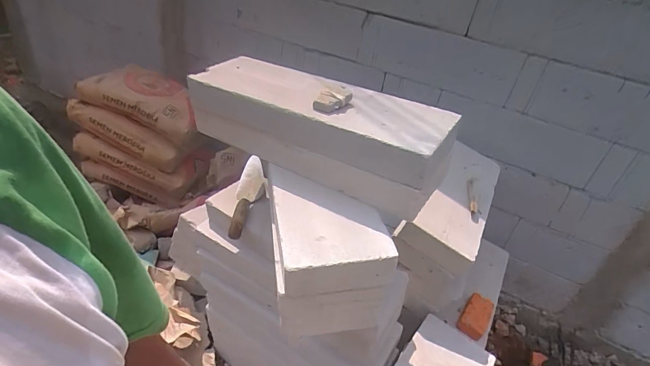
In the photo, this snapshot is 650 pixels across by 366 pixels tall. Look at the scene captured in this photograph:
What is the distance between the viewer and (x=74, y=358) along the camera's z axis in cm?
17.3

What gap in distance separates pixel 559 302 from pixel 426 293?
819mm

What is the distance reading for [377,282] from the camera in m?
0.656

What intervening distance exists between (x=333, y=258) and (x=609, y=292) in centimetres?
130.5

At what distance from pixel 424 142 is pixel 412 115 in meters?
0.096

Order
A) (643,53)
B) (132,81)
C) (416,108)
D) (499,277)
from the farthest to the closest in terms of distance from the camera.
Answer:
(132,81)
(499,277)
(643,53)
(416,108)

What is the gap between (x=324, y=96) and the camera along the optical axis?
2.340 feet

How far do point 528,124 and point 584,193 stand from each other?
306mm

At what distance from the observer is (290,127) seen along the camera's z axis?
2.387 ft

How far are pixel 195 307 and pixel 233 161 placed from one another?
619 millimetres

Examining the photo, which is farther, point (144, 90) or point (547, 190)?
point (144, 90)

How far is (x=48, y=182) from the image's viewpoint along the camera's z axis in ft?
0.636

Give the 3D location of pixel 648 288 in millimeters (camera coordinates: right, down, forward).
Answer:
(1129, 369, 1287)

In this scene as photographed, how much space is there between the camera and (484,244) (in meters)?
1.330

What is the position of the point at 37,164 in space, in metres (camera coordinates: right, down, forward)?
(-0.148, -0.009, 0.189)

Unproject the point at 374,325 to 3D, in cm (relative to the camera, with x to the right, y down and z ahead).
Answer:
(10.0, 28.6, 74.1)

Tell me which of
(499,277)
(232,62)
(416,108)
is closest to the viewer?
(416,108)

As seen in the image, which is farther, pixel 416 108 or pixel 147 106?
pixel 147 106

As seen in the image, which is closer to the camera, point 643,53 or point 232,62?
point 232,62

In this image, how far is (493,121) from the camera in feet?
4.233

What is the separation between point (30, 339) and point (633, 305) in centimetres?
175.6

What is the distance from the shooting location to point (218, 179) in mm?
1676

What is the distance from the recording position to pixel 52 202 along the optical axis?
192 mm
